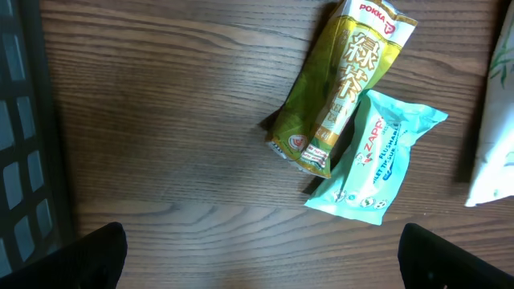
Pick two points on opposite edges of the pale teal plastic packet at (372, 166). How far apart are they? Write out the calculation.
Actual size ≈ 11.6 cm
Edge pixels: (345, 217), (407, 103)
Size in the image = √((407 - 345)² + (217 - 103)²) = 130 px
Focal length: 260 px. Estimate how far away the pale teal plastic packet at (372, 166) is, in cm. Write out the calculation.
Depth = focal length × actual size / size in the image = 260 × 11.6 / 130 = 23.2 cm
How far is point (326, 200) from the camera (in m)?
0.240
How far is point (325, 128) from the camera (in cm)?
17.5
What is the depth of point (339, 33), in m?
0.179
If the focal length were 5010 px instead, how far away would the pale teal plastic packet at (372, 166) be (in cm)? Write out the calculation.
Depth = focal length × actual size / size in the image = 5010 × 11.6 / 130 = 447.0 cm
